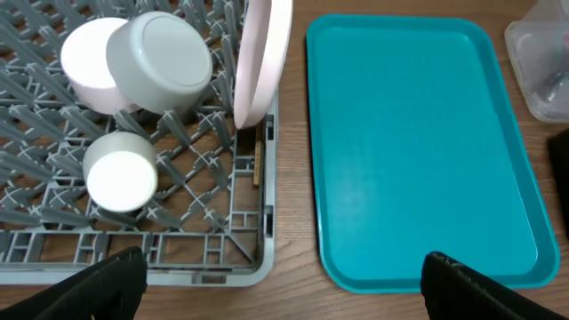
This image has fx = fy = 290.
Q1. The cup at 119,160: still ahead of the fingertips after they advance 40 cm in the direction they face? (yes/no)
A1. no

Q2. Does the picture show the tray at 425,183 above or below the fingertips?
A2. above

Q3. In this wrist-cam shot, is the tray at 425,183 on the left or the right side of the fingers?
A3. right

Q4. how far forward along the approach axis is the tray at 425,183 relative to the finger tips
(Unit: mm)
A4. 269

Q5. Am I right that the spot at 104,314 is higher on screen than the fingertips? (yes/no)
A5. no

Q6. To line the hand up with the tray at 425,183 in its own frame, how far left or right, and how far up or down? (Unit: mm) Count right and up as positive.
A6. 191, -128

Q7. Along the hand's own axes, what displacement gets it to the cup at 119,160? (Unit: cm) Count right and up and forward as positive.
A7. -14.6, -3.9, 15.7

